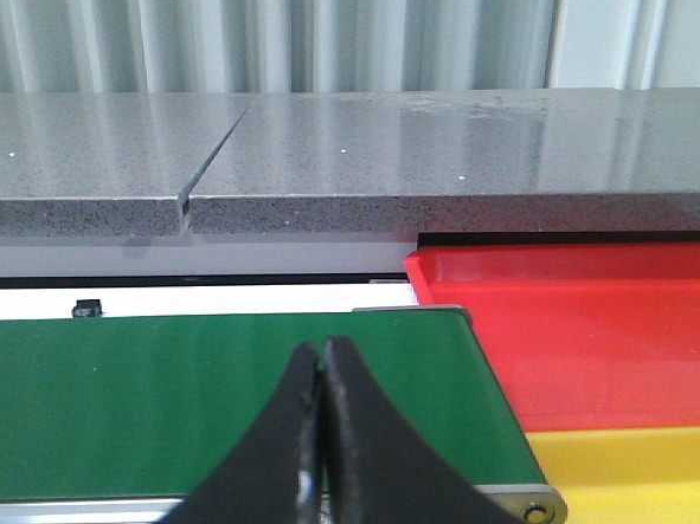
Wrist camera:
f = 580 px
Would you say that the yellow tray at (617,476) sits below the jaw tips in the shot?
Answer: Yes.
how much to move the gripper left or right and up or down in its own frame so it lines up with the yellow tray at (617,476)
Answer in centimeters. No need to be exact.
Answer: It's 16 centimeters right and 17 centimeters down in the gripper's frame.
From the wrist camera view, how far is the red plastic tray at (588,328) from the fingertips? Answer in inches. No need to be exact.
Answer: It measures 17 inches.
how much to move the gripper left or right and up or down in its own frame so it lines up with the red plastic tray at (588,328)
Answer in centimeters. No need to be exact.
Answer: You'd move 22 centimeters right and 18 centimeters down.
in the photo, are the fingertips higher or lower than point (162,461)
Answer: In the photo, the fingertips appear higher than point (162,461).
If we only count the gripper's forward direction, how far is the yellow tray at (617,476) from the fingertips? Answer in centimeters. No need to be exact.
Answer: Approx. 16 centimeters.
